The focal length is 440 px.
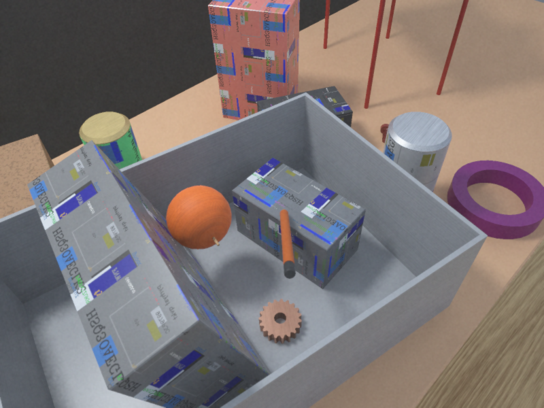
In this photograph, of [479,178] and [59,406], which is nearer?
[59,406]

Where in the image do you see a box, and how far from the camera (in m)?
[309, 215], 0.453 m

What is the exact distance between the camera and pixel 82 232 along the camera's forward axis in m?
0.32

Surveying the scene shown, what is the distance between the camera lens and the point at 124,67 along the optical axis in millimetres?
785

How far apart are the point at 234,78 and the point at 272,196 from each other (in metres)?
0.24

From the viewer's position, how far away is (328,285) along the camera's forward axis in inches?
18.90

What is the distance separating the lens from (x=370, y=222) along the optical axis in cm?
51.6

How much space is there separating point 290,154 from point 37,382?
36.8 centimetres

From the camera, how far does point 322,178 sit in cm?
56.9

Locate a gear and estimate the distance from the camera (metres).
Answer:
(282, 328), 0.434 metres

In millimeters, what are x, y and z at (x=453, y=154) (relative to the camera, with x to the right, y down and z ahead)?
(256, -70, 620)

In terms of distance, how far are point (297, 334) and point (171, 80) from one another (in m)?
0.61

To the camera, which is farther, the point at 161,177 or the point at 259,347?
the point at 161,177

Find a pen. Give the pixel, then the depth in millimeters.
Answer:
(287,245), 363 millimeters

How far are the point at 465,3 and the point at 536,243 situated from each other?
33.6 cm

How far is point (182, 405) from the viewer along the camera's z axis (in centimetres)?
32.0

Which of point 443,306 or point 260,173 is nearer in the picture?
point 443,306

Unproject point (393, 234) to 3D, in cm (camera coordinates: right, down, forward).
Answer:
(13.4, 3.4, 48.6)

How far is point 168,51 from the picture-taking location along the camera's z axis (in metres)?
0.83

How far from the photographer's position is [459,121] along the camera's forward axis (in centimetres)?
66.8
